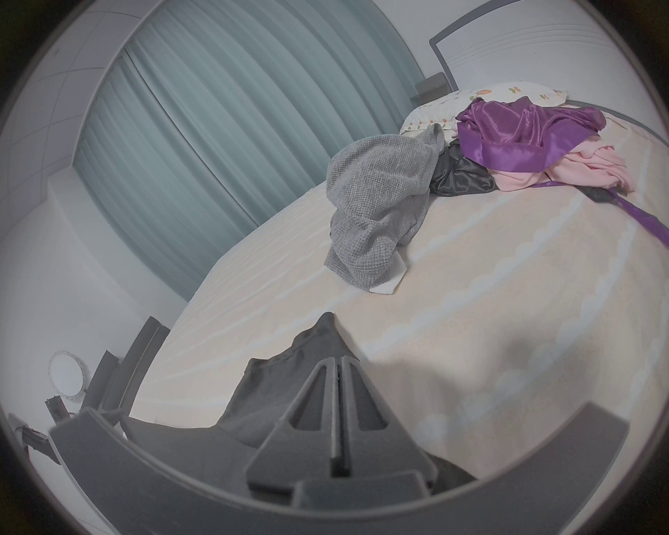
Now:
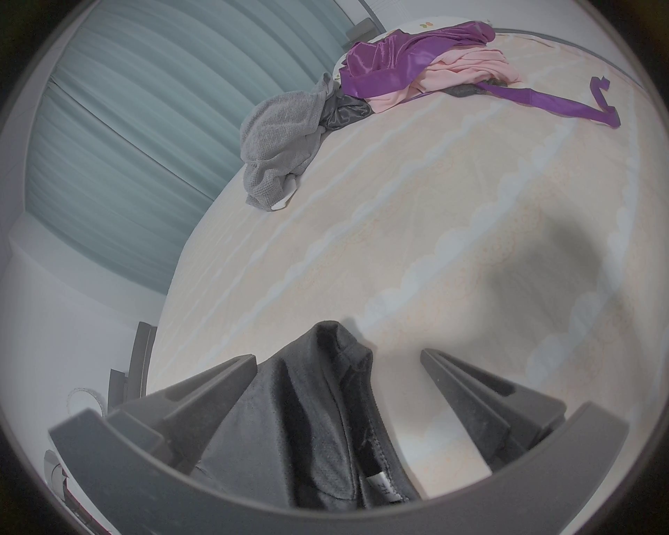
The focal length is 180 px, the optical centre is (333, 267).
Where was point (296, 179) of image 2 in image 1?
[401, 252]
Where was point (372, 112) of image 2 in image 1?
[496, 188]
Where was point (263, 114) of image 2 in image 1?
[367, 154]
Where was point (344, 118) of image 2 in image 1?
[460, 186]
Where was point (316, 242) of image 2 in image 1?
[474, 392]
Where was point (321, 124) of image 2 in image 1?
[430, 185]
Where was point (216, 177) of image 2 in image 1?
[265, 203]
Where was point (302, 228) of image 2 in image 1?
[441, 353]
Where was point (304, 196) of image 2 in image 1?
[428, 291]
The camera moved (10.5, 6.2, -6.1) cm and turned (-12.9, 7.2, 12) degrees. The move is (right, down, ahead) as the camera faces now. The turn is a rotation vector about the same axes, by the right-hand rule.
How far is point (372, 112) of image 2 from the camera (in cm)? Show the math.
Match in image 1: (496, 188)
Lens distortion: too large to triangulate
Depth by eye ≈ 23.4 cm
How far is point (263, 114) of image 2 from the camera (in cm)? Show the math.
Match in image 1: (367, 154)
Lens distortion: too large to triangulate
Depth by eye ≈ 24.5 cm
